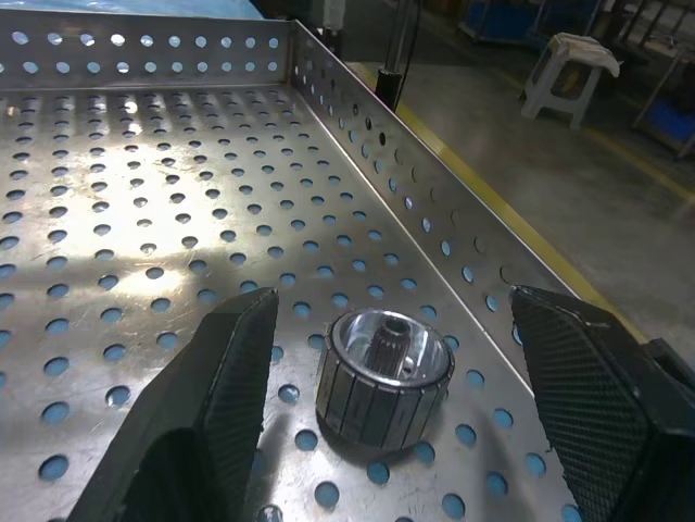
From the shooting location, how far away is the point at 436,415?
131mm

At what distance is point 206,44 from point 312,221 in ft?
0.476

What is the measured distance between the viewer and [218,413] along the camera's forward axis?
6.5 cm

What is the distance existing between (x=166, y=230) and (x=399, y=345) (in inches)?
4.33

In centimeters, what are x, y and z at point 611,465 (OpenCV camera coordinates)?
(4.1, 3.1, 6.5)

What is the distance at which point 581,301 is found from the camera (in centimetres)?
8.6

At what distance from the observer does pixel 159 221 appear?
0.174 m

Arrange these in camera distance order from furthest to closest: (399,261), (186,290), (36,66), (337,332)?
(36,66), (399,261), (186,290), (337,332)

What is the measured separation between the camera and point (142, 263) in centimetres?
15.7

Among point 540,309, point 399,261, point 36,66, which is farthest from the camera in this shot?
point 36,66

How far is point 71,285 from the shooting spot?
14.4 centimetres

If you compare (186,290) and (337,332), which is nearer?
(337,332)

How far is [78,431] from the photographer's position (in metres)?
0.111

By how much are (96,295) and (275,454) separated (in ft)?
0.273

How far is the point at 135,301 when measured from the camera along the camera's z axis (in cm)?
14.4

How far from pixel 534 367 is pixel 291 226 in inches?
4.73

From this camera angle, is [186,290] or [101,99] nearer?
[186,290]

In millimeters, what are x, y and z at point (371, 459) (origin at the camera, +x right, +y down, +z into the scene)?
(7, 55, 119)

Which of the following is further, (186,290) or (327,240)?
(327,240)

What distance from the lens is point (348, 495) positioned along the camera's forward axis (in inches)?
4.36

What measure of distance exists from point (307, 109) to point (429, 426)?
20.6cm

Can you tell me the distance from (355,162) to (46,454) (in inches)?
7.01

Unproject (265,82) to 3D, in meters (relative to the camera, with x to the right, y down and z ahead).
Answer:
(-0.055, -0.121, 0.279)
